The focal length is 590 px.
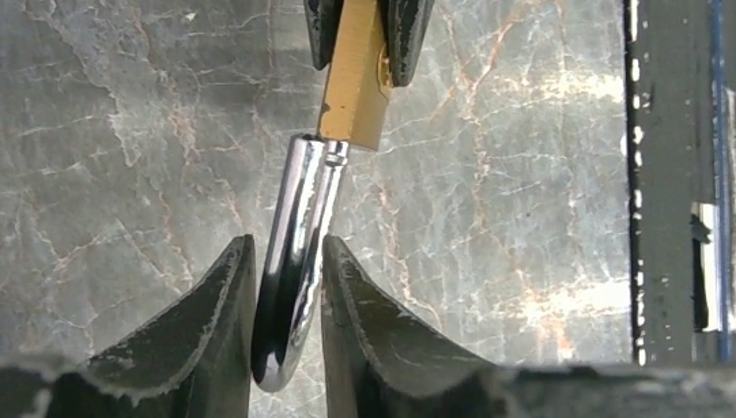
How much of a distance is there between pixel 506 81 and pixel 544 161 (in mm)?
43

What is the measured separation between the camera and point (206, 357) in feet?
0.285

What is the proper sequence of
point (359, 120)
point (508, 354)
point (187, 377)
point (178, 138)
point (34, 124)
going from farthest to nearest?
point (508, 354) > point (178, 138) > point (34, 124) > point (359, 120) > point (187, 377)

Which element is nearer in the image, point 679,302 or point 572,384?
point 572,384

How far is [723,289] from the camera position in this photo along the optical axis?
35.1 cm

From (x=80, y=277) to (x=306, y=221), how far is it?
115 millimetres

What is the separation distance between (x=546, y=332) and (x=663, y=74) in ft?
0.499

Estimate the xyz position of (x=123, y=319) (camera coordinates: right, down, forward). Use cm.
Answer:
(-9.0, 4.1, 20.9)

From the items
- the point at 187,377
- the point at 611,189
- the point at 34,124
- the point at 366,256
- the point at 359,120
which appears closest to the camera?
the point at 187,377

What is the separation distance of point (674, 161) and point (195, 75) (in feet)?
0.845

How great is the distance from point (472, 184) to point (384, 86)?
0.387 ft

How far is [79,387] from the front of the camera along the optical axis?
41 mm

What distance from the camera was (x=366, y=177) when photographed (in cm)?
25.2

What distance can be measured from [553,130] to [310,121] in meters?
0.126

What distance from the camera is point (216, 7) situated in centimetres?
22.0

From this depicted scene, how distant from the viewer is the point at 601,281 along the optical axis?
31.3 centimetres

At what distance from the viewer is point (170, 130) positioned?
21.4 cm

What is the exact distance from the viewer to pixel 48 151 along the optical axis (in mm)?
195

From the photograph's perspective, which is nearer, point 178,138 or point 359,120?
point 359,120

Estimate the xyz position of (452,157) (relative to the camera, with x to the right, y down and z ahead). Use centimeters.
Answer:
(3.7, -2.4, 27.1)

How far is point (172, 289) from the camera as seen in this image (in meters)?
0.217

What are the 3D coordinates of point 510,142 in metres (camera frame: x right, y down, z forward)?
(0.066, -0.032, 0.286)

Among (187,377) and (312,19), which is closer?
(187,377)
